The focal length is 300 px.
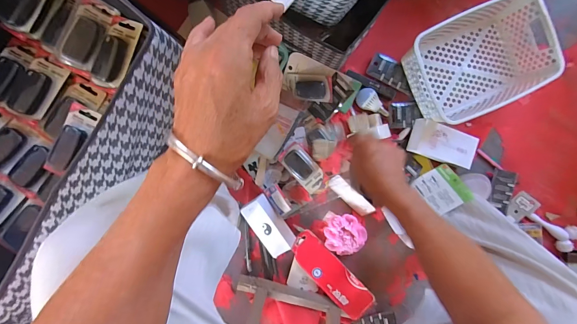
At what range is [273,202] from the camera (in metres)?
0.67

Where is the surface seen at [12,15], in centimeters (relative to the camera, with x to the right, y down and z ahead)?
(-38.8, -20.7, 45.1)

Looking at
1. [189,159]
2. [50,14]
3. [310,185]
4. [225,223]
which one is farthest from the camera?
[310,185]

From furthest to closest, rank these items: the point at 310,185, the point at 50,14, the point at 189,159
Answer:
the point at 310,185, the point at 50,14, the point at 189,159

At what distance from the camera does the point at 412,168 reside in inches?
26.29

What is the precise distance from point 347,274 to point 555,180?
56.3 centimetres

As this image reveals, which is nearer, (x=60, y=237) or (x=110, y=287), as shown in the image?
(x=110, y=287)

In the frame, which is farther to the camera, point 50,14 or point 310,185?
point 310,185

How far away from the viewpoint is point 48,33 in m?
0.48

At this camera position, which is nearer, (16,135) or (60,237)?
(60,237)

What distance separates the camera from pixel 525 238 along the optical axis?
0.43 metres

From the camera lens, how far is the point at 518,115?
2.278ft

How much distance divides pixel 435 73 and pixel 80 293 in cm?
72.6

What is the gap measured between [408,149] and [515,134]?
0.29 meters

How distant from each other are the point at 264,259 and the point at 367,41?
0.56 metres

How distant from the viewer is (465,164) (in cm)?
66.3

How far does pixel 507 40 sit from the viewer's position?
684 mm

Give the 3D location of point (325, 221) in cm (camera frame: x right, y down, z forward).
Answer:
(8.6, 13.8, 70.3)

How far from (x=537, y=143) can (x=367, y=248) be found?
48.6 cm

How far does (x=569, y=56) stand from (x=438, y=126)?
1.207 feet

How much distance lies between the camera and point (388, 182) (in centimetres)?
41.3

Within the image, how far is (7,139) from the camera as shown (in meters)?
0.49

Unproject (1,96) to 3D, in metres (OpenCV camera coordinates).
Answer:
(-0.424, -0.098, 0.473)
